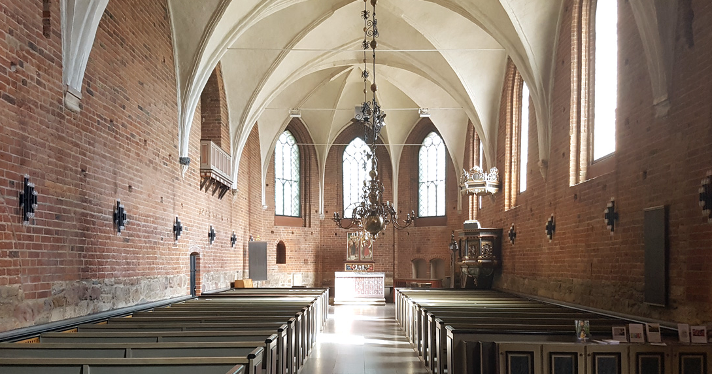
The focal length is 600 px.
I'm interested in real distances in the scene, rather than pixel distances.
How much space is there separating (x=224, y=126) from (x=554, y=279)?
915cm

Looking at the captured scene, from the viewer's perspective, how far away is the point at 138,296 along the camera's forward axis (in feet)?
31.8

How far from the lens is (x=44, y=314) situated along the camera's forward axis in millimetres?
6626

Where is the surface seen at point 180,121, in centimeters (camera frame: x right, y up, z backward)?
(-356, 132, -1218)

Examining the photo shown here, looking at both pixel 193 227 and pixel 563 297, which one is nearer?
pixel 563 297

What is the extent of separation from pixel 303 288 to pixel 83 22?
991 centimetres

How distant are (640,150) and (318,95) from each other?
15.0m

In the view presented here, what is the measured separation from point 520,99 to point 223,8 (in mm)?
7073

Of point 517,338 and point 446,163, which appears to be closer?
point 517,338

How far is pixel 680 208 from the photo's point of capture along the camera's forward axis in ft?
21.8

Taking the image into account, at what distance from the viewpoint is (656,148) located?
7263mm

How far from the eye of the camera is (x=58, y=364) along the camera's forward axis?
356 cm

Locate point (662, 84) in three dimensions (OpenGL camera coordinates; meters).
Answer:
(3.58, 1.20, -6.97)

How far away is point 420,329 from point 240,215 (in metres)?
11.3

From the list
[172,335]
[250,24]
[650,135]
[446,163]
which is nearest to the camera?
[172,335]

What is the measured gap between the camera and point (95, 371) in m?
3.58

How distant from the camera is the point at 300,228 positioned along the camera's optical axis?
76.4 feet

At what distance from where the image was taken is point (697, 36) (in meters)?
6.43

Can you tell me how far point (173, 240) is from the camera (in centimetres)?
1184

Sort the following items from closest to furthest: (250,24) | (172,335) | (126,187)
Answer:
(172,335) → (126,187) → (250,24)

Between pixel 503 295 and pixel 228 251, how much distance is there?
27.2 ft

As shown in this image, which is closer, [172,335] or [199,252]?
[172,335]

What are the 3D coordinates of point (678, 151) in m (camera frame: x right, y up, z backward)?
(3.63, 0.40, -6.70)
